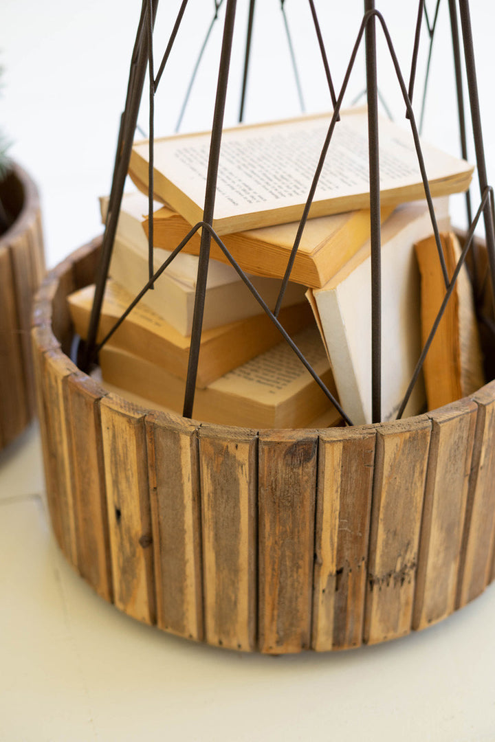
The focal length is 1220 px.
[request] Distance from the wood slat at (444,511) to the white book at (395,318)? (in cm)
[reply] Around 11.5 centimetres.
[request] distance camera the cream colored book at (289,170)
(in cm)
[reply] Around 63.8 centimetres.
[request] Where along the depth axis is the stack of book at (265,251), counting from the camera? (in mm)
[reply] Around 599 millimetres.
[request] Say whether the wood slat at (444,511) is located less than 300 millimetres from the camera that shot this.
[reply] No.
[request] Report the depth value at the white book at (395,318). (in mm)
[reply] Around 663 millimetres.
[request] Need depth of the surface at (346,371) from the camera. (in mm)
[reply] Around 610 millimetres.
